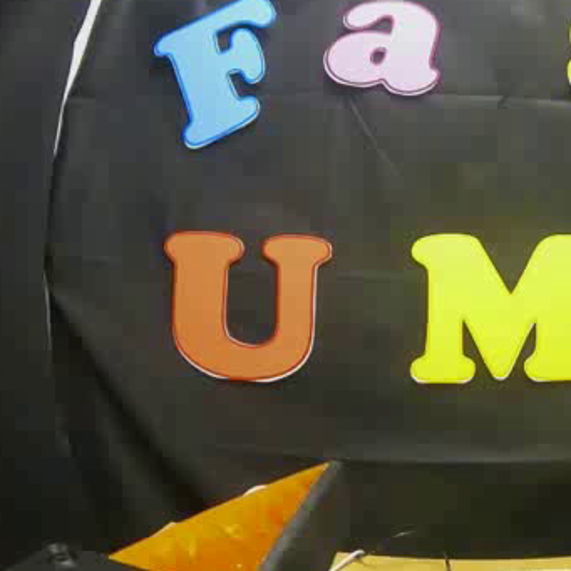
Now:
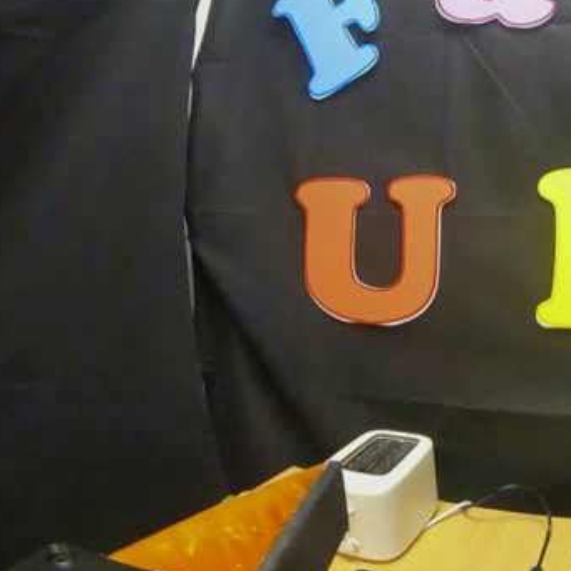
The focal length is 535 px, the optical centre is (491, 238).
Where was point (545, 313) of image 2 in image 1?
[418, 369]
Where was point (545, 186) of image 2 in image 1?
[418, 251]
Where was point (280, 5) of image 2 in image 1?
[163, 44]
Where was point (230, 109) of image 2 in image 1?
[101, 148]
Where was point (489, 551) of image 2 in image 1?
out of view
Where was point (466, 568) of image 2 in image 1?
out of view
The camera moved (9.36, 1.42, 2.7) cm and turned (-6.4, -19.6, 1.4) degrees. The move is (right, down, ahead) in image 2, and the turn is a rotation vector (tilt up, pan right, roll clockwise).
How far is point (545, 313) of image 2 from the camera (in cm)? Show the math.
In image 1: (418, 369)
Lens distortion: too large to triangulate
Depth by eye ≈ 85.5 cm
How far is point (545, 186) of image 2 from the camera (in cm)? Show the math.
In image 1: (418, 251)
Lens distortion: too large to triangulate
Depth by eye ≈ 85.7 cm
